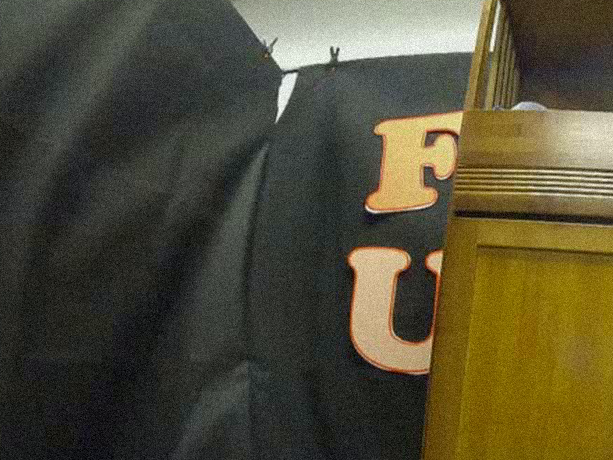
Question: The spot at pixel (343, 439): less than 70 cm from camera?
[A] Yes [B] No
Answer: B

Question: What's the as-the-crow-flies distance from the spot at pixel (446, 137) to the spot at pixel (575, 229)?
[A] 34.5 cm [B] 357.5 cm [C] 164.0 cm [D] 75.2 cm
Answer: D

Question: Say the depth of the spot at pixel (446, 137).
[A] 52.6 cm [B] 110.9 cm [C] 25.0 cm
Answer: B

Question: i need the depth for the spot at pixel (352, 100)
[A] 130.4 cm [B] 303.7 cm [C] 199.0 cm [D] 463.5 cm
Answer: A

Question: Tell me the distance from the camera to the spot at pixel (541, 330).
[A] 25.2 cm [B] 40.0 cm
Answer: B

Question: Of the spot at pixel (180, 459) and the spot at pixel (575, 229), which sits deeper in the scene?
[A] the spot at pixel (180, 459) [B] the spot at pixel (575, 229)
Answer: A

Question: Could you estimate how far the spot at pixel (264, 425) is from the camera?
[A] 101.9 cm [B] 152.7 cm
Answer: A

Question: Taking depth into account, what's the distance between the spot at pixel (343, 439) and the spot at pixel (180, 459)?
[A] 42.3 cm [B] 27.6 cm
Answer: A

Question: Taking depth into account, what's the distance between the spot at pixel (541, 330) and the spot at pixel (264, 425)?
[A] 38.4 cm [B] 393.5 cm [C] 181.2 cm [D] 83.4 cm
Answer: D

